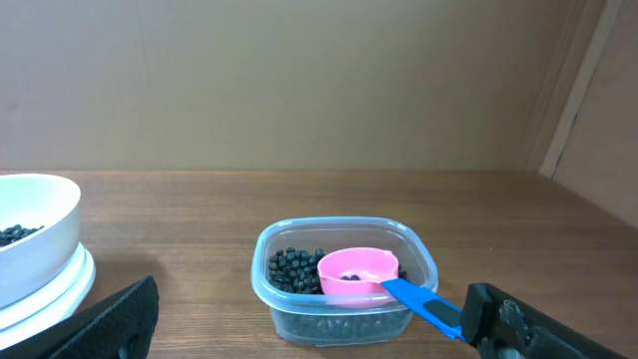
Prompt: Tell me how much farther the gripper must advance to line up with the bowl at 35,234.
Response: Looks like 138 mm.

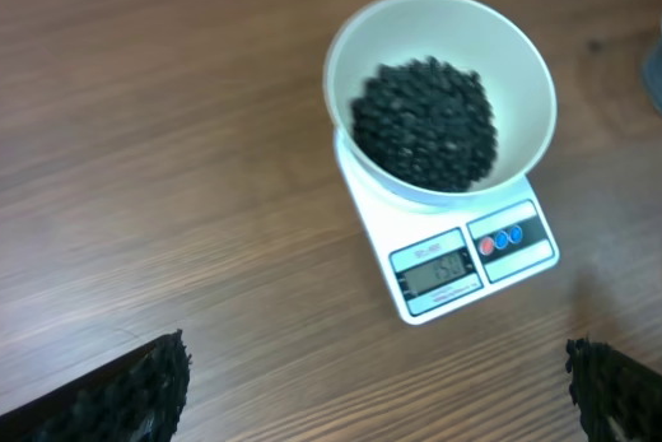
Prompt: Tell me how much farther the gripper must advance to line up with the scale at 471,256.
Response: Looks like 227 mm.

